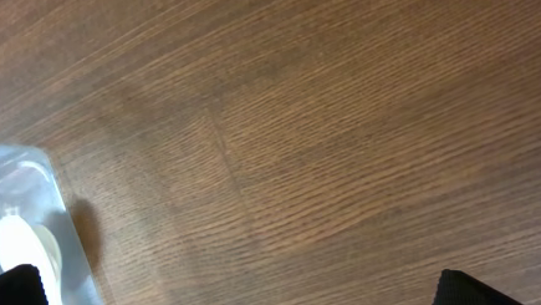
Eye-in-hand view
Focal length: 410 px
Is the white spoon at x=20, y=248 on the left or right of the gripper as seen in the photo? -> Left.
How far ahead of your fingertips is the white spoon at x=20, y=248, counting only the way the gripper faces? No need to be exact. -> 14 cm.
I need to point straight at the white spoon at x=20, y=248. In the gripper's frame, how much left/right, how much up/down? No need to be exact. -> Left 14 cm, then down 10 cm.
